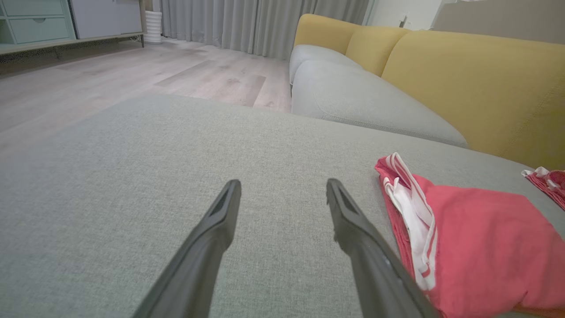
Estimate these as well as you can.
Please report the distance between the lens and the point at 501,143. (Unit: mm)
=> Roughly 646 mm
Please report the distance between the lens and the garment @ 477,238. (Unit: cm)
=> Roughly 20.0 cm
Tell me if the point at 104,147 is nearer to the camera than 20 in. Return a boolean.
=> True
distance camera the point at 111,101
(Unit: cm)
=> Roughly 117.1 cm
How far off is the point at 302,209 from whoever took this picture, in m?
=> Roughly 0.231 m
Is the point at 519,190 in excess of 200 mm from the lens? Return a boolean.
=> True
